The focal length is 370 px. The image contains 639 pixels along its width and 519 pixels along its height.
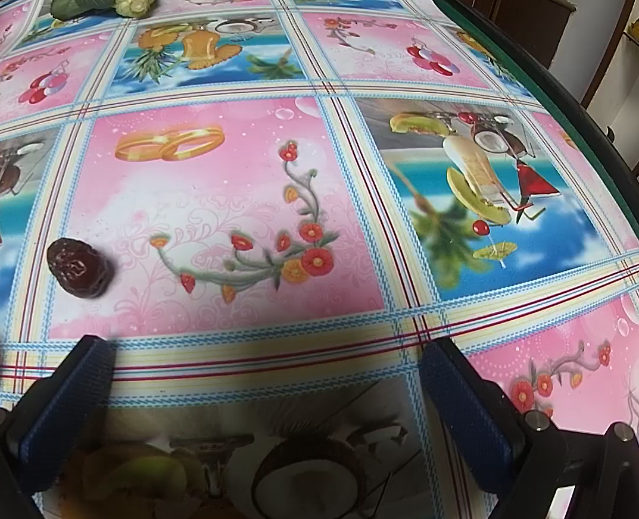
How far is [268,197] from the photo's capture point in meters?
0.145

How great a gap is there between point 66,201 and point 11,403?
0.294 feet

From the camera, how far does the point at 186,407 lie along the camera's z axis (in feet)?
0.322

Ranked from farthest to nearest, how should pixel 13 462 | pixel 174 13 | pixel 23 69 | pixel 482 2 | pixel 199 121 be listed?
1. pixel 482 2
2. pixel 174 13
3. pixel 23 69
4. pixel 199 121
5. pixel 13 462

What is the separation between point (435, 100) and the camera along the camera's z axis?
0.205 meters

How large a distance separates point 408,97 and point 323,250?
0.127 m

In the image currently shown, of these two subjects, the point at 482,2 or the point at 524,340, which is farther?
the point at 482,2

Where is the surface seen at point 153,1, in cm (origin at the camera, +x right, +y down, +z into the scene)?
(-15.4, -25.6, 26.8)

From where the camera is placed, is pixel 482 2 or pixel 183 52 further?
pixel 482 2

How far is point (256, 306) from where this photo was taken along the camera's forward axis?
4.71 inches

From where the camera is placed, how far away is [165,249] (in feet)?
0.413

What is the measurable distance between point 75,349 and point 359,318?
90 mm

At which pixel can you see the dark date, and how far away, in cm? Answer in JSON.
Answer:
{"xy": [80, 266], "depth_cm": 10.1}

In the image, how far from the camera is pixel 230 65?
0.201 metres

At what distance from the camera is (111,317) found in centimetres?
10.9

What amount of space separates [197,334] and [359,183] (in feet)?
0.301

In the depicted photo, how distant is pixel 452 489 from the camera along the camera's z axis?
9.4cm

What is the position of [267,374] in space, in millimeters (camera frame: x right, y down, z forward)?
(-15, 35, 108)
